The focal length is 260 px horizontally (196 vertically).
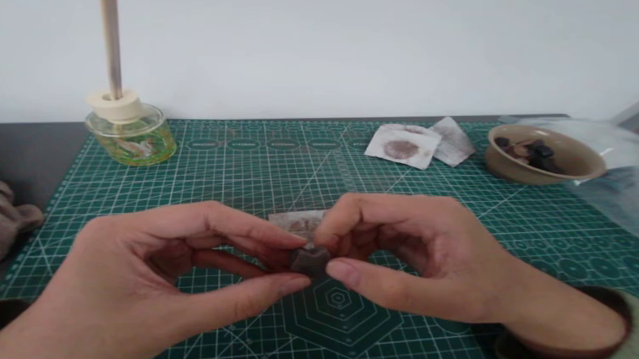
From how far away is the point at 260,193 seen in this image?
0.859ft

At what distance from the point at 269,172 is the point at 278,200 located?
5.1 centimetres

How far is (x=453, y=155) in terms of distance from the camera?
0.35 metres

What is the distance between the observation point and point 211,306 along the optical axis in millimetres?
95

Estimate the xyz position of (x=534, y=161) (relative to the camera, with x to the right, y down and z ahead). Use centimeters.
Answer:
(24.3, -2.5, 34.9)

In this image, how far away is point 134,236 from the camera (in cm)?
10.0

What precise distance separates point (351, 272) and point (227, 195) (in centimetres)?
17.7

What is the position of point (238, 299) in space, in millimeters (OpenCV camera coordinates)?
(-34, 67, 99)

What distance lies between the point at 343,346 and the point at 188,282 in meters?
0.12

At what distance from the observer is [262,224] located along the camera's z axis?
0.393 ft

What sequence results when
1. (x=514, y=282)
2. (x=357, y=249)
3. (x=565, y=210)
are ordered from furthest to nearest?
(x=565, y=210)
(x=357, y=249)
(x=514, y=282)

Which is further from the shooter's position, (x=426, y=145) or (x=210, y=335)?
(x=426, y=145)

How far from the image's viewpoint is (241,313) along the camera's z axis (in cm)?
9.9

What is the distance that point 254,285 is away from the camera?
4.20 inches

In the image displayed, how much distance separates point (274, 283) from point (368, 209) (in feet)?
0.22

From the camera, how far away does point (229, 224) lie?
0.12m

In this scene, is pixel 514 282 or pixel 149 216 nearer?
pixel 149 216

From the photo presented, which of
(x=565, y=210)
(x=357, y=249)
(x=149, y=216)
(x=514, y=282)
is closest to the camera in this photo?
(x=149, y=216)

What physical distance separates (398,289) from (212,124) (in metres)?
0.33

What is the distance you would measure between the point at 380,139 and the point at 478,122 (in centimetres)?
19.0

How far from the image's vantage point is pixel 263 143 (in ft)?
1.07

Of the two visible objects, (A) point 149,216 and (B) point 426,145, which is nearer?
(A) point 149,216

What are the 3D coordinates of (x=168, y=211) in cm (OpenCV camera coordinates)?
(-6.9, 1.9, 11.0)
